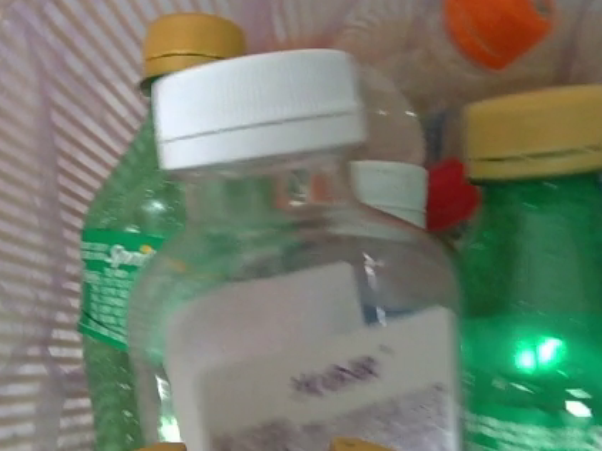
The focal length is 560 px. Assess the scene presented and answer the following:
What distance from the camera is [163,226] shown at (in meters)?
0.139

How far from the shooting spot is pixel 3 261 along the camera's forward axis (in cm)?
15.9

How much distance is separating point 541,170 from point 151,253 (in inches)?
3.55

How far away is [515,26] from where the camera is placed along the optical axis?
0.587ft

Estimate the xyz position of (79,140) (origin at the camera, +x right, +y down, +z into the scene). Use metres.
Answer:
(-0.075, -0.029, 0.186)

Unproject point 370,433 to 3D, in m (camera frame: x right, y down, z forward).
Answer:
(0.013, 0.039, 0.103)

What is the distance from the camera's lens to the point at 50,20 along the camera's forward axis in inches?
6.40

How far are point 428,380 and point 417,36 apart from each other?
15.3 centimetres

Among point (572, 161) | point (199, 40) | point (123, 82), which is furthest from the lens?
point (123, 82)

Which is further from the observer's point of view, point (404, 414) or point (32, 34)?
point (32, 34)

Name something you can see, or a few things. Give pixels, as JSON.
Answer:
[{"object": "clear bottle", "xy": [297, 351]}]

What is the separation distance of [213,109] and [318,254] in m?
0.032

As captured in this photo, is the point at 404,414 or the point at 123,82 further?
the point at 123,82

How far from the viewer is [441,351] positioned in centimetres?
10.7

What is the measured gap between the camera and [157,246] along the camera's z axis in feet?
0.446

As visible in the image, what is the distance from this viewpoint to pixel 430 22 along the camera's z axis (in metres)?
0.213

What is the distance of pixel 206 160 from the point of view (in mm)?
97

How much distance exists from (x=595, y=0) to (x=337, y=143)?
13.1 cm
